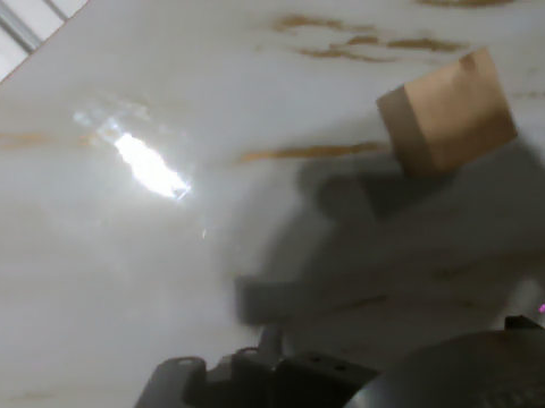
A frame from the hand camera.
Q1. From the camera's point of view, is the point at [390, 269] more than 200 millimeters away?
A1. Yes

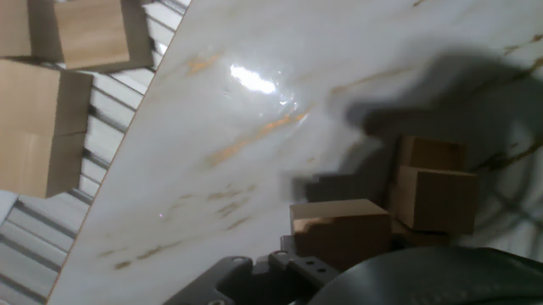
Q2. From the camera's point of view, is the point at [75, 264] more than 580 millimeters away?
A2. No

